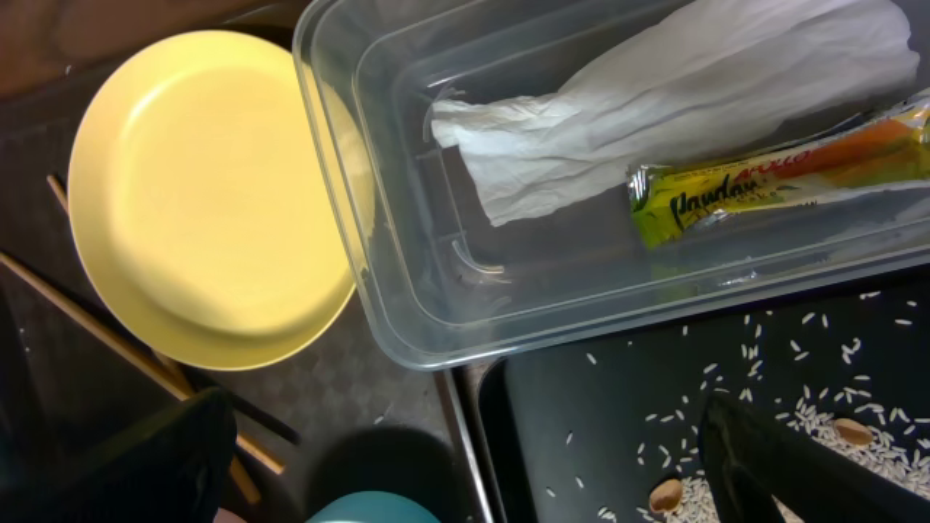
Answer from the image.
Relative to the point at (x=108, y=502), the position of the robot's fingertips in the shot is higher.
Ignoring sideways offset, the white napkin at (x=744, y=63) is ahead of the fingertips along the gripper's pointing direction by 15.5 cm.
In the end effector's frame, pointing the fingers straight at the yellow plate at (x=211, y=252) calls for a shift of 15.1 cm to the left and 4.1 cm down.
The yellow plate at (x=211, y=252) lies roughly 24.2 cm from the fingertips.
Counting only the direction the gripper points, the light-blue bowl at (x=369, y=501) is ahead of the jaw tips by 11.4 cm.
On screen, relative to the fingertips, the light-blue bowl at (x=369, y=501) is lower.
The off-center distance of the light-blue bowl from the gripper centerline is 5.3 cm to the left.
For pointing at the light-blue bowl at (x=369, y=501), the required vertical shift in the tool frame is down.
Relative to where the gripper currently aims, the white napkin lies 12.6 cm to the right and 6.4 cm up.
